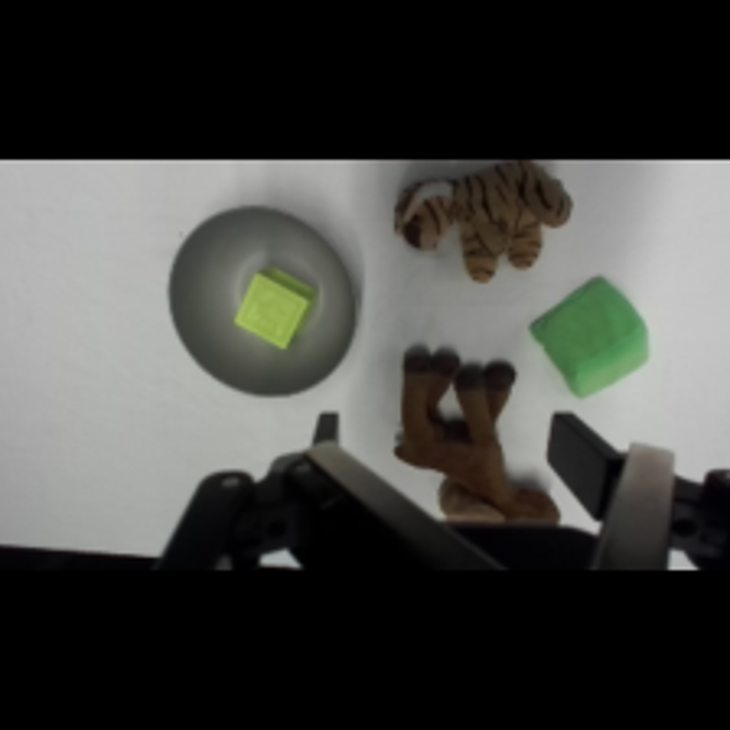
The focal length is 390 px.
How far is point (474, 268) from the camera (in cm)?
36.9
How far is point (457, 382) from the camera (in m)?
0.412
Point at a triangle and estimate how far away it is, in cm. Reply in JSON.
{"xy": [591, 337], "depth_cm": 36.2}
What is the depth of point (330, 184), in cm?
37.8
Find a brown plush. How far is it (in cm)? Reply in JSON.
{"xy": [457, 438], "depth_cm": 40.7}
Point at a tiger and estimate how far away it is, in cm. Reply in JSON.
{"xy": [487, 213], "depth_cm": 31.8}
